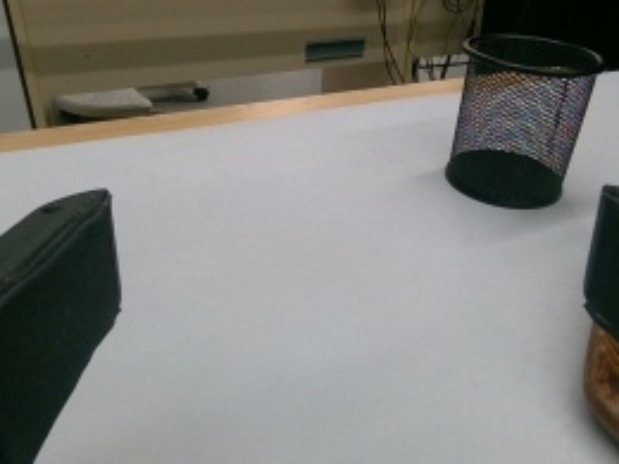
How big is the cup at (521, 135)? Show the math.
Real size: about 12.1 cm
Edges: (511, 205), (537, 38)
Size in pixels = sqrt((537 - 511)^2 + (205 - 38)^2) = 169 px
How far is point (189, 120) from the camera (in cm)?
53.3
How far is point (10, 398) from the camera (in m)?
0.062
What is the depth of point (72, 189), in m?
0.358
